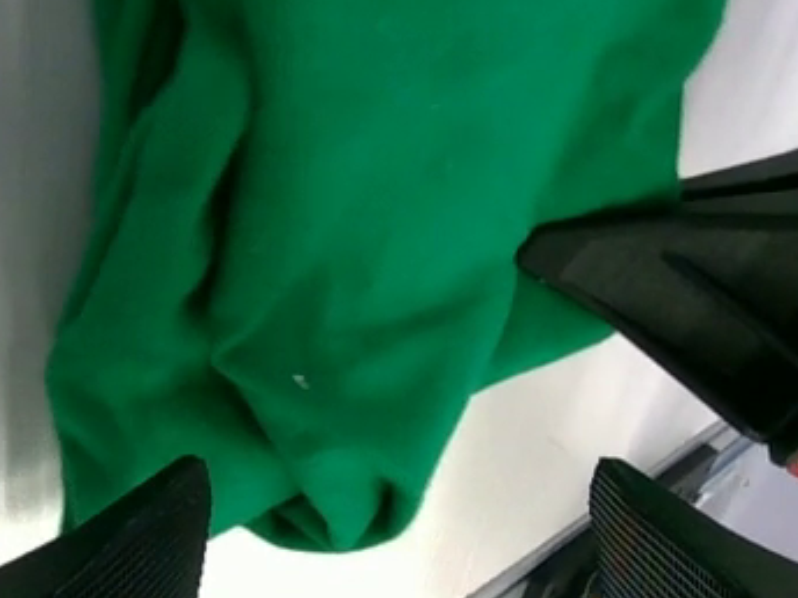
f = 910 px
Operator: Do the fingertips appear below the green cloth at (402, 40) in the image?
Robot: Yes.
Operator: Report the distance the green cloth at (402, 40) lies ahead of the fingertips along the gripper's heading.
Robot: 1.4 inches.
